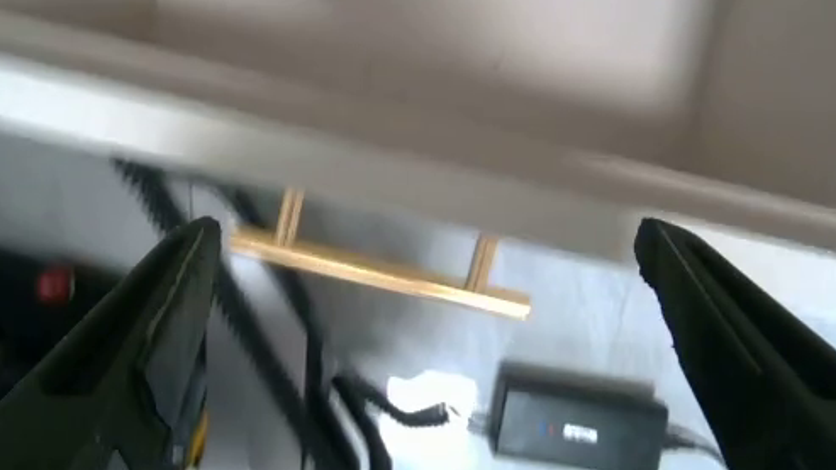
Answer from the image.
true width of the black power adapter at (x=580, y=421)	11.4 centimetres
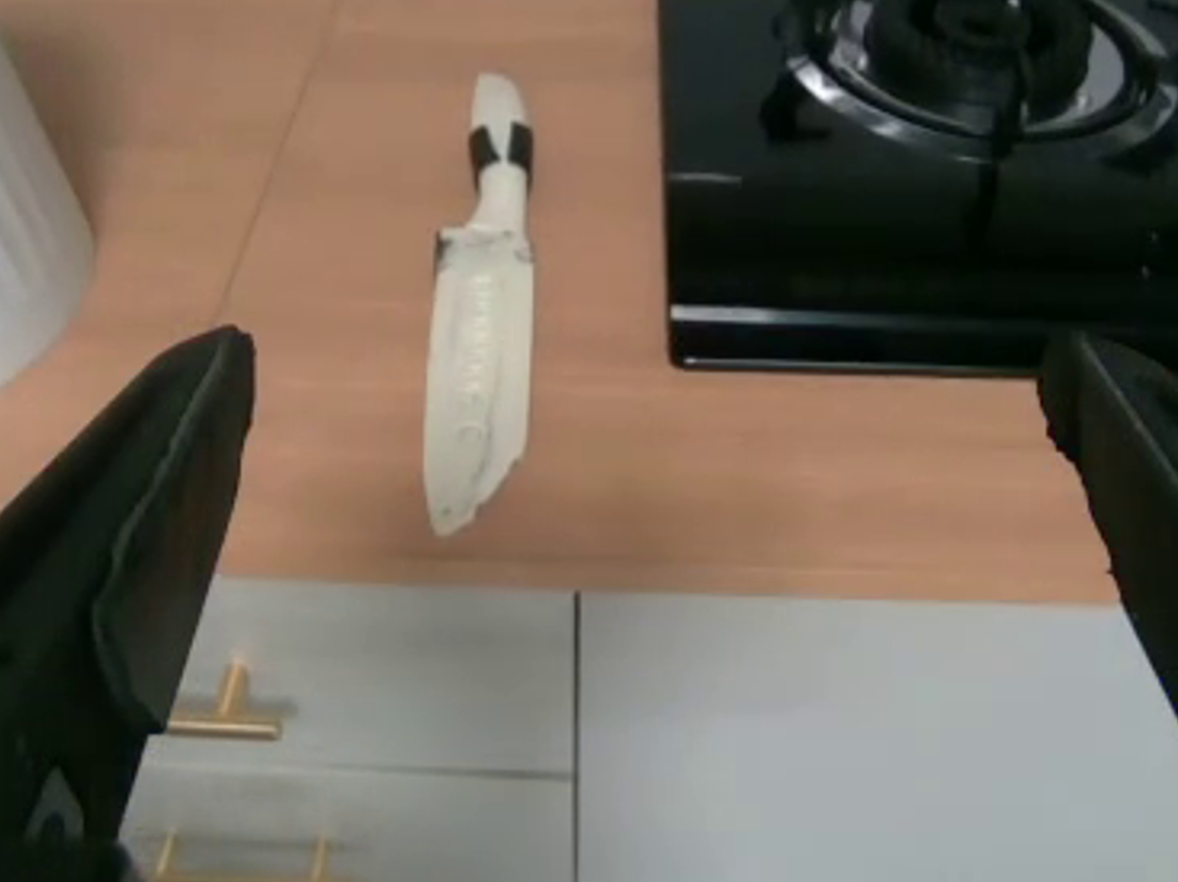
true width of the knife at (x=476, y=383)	3.9 centimetres
